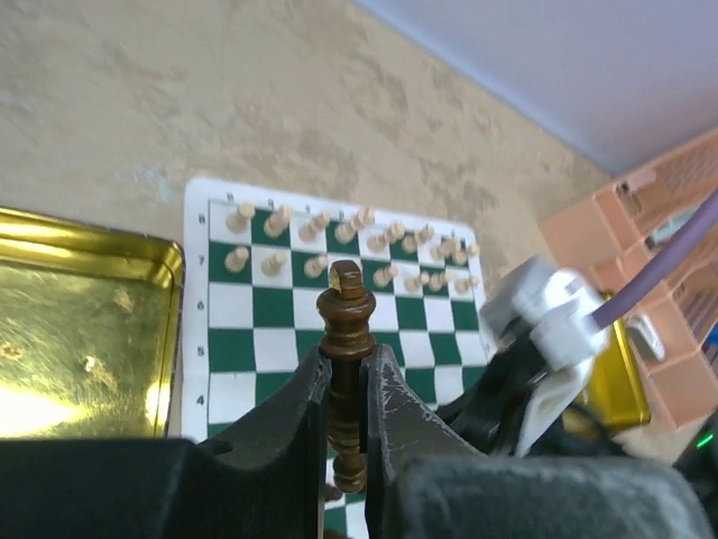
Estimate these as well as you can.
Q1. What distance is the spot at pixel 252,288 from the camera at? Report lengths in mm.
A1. Approximately 415 mm

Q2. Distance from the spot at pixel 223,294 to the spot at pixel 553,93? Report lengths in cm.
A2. Approximately 58.8 cm

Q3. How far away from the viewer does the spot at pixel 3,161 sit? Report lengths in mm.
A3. Approximately 353 mm

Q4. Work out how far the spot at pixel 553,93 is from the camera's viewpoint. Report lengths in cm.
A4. Approximately 71.6 cm

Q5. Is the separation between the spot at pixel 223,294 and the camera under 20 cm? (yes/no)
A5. No

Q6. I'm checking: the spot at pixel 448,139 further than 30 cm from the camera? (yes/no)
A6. Yes

